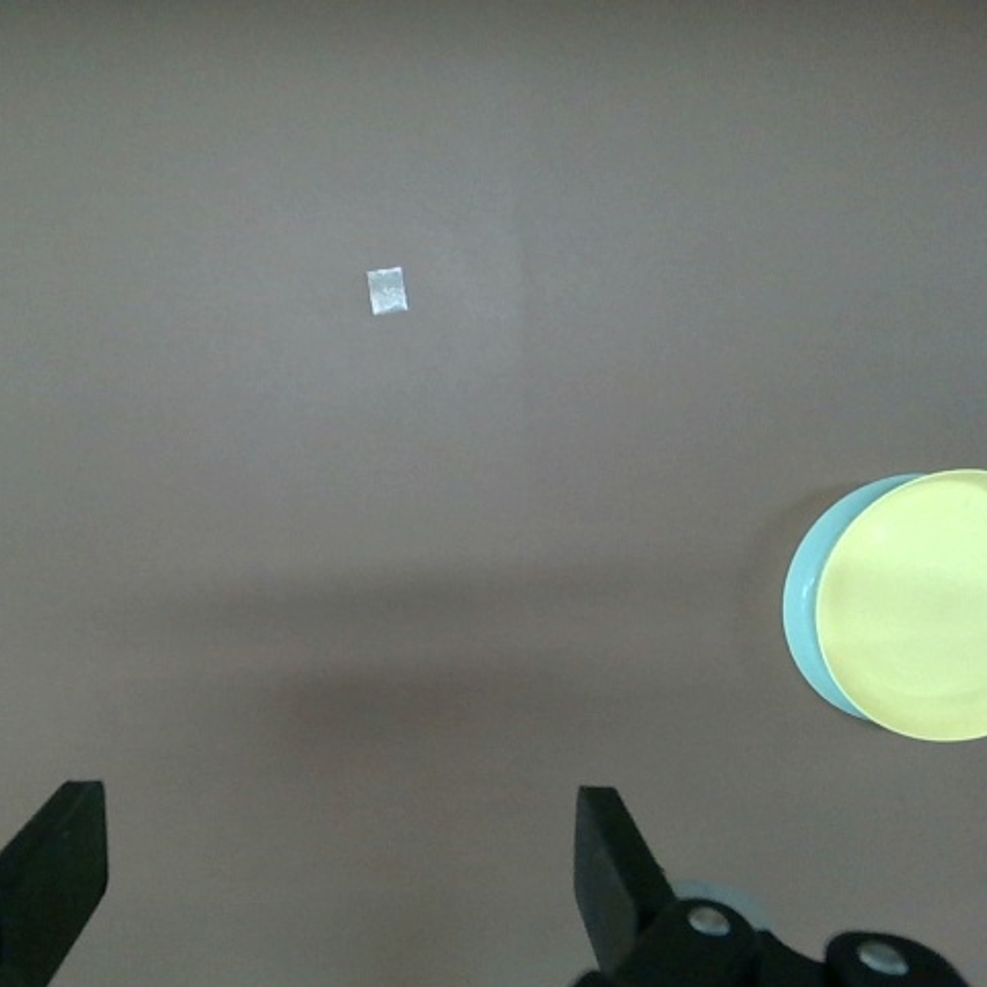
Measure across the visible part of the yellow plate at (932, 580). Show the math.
Physical size ≈ 17.6 cm
Opposite edges: (930, 476), (930, 739)
Apparent size = 739 - 476 = 263 px
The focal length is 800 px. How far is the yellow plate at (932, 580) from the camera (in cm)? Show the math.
Depth = focal length · physical size / apparent size = 800 · 17.6 / 263 = 53.5 cm
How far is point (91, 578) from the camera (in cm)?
56.2
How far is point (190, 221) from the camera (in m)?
0.532
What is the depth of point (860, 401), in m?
0.539
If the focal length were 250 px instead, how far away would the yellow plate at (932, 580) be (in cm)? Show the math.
Depth = focal length · physical size / apparent size = 250 · 17.6 / 263 = 16.7 cm
